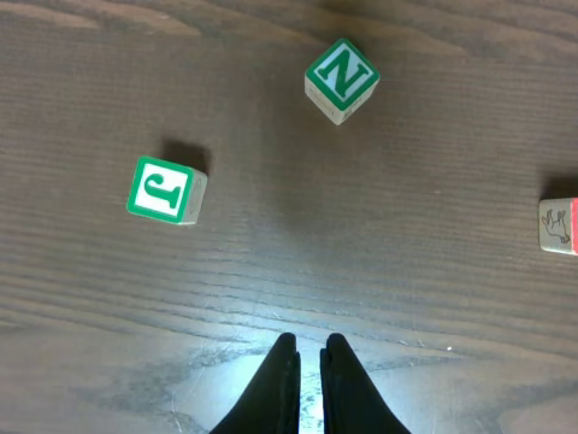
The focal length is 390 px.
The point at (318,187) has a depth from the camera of 23 cm.
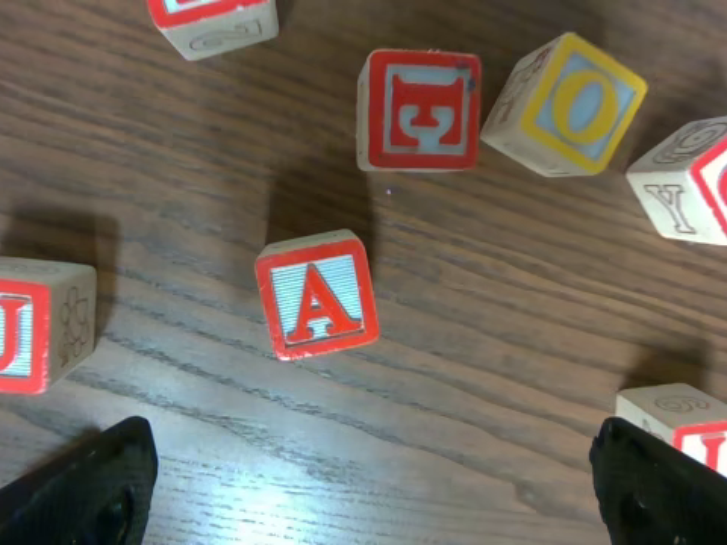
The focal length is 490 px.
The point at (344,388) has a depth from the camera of 17 cm.
